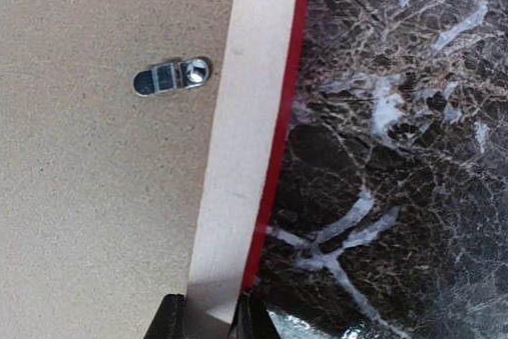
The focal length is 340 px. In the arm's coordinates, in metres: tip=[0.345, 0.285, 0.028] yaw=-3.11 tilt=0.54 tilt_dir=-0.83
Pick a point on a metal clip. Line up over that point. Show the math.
Metal clip: pixel (187, 74)
Where the gripper would land: (225, 291)
Error right in the image ≈ -0.012 m
Error up in the image ≈ 0.069 m
Image right, in the arm's axes = (cos(yaw), sin(yaw)) = (cos(-3.11), sin(-3.11)) = (-1.000, -0.032)
Image up, in the arm's axes = (-sin(yaw), cos(yaw)) = (0.032, -1.000)
Move = error right × image right + error up × image up = -0.012 × (-1.000, -0.032) + 0.069 × (0.032, -1.000) = (0.014, -0.069) m
New position = tip + move = (0.345, 0.285) + (0.014, -0.069) = (0.359, 0.216) m
Length of the move = √(0.014² + (-0.069)²) = 0.070 m
Already lined up (within 0.02 m)? 0.070 ≥ 0.02, so no
